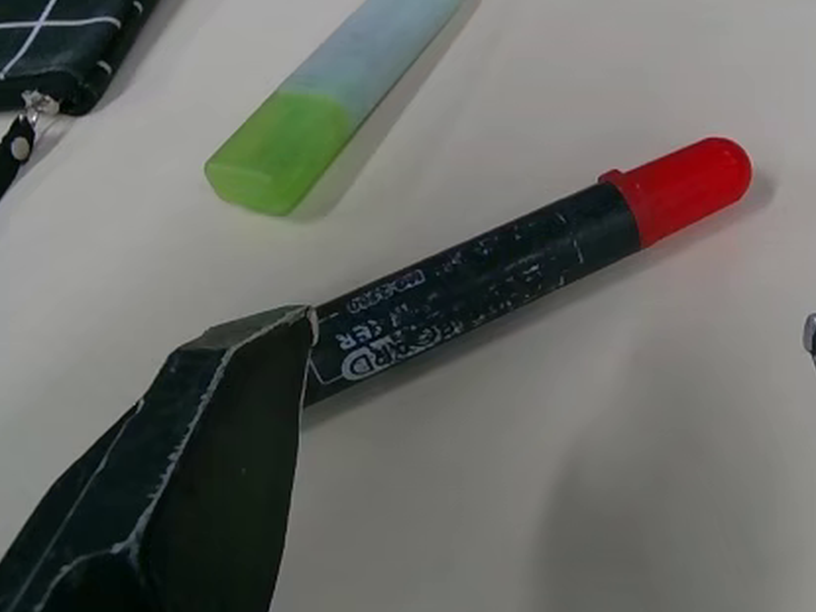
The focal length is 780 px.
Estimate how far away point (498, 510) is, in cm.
15.0
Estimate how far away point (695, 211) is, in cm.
18.5
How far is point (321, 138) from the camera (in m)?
0.220
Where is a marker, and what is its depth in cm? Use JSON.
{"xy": [525, 264], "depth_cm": 17.6}
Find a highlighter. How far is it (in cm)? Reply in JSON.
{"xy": [331, 91], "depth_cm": 23.1}
